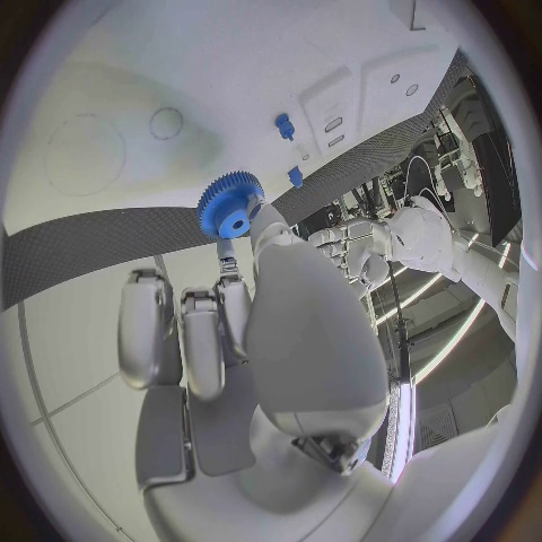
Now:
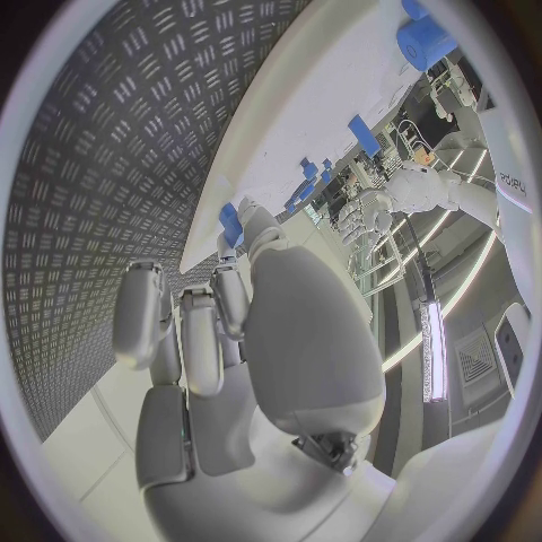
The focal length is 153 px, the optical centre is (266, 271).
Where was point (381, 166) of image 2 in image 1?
[373, 214]
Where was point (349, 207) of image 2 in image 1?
[329, 233]
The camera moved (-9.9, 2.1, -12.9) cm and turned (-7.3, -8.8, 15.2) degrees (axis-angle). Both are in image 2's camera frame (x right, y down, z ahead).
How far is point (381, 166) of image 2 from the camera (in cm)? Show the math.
Same point in image 1: (373, 214)
Lens distortion: too large to triangulate
Depth ≈ 64.0 cm
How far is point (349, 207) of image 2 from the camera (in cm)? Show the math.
Same point in image 1: (329, 233)
Lens distortion: too large to triangulate
Depth ≈ 35.5 cm
